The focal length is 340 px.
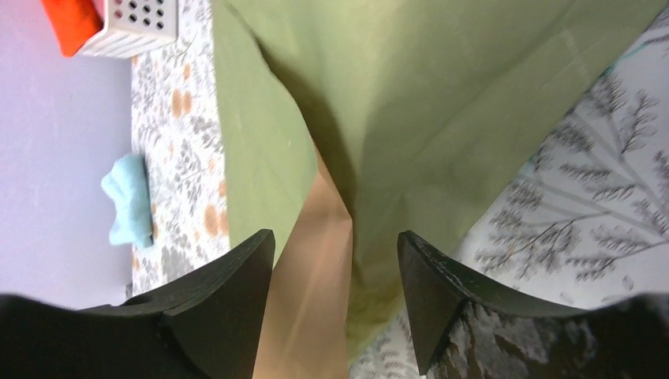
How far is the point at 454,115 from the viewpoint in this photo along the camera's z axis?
0.16 metres

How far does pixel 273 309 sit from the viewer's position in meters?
0.15

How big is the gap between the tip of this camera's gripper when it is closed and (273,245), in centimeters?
2.7

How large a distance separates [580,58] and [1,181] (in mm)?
827

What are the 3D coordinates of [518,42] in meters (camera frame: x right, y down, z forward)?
(0.074, -0.062, 0.139)

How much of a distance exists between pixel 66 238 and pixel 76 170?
0.14 meters

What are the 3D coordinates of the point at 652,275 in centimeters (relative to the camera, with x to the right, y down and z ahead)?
(12.1, 3.1, 13.0)

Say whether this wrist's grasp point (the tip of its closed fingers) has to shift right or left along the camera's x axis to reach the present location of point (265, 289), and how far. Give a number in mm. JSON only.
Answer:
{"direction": "left", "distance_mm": 27}

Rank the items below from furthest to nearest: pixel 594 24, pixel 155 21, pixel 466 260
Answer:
1. pixel 155 21
2. pixel 466 260
3. pixel 594 24

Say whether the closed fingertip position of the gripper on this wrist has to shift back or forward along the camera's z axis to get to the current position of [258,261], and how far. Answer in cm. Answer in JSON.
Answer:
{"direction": "back", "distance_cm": 3.0}

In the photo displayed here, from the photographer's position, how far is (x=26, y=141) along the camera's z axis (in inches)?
23.56

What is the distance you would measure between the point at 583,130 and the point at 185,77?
1.455 feet

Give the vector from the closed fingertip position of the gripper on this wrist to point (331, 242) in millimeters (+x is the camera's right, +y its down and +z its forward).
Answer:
(-2, 3, 1)

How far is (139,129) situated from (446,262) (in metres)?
0.67

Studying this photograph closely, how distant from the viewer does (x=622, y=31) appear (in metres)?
0.13

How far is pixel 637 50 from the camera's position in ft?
0.42

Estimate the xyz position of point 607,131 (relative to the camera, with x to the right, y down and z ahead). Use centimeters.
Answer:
(10.9, -2.5, 13.6)

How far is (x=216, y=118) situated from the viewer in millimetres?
386

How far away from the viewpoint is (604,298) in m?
0.14

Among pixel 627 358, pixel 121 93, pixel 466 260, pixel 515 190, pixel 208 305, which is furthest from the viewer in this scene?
pixel 121 93

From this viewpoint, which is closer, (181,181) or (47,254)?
(181,181)

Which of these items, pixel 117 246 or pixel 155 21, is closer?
pixel 155 21

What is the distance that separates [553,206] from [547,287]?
0.04 meters

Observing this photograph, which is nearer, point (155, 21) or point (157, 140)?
point (155, 21)

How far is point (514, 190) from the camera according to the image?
0.16 metres

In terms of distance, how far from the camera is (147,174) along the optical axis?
601mm

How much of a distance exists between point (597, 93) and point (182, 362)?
6.69 inches
